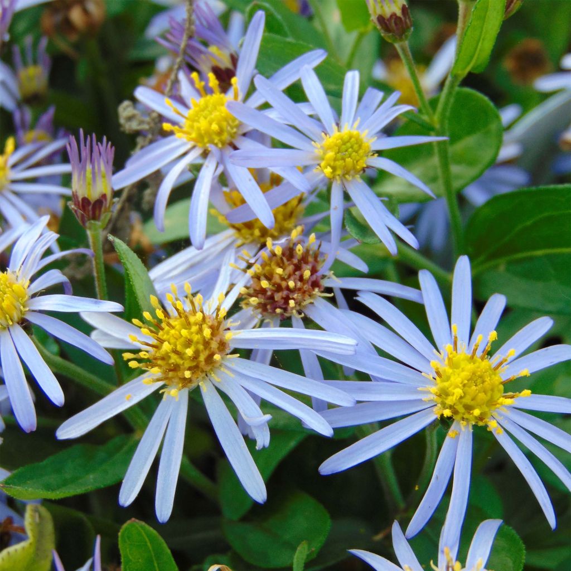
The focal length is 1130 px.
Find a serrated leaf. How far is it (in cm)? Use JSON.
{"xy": [464, 149], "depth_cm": 11.9}
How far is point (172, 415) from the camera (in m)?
0.098
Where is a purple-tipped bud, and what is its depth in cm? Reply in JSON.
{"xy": [91, 179], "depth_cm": 10.3}
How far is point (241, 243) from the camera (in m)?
0.110
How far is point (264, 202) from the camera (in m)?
0.102
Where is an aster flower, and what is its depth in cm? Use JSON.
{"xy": [209, 368], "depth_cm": 9.9}
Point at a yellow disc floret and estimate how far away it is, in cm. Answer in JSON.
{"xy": [181, 342], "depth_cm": 9.9}
